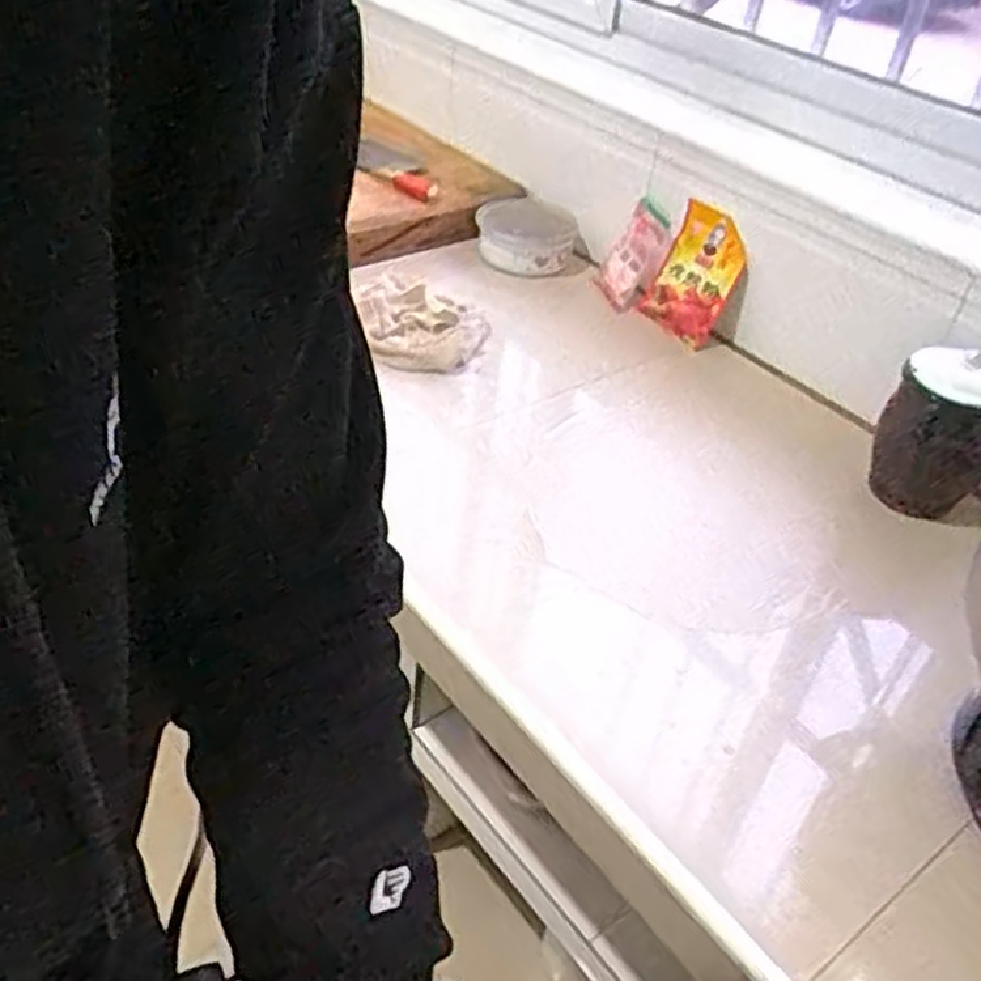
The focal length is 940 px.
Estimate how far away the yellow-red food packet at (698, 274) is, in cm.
109.8
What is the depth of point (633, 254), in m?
1.16
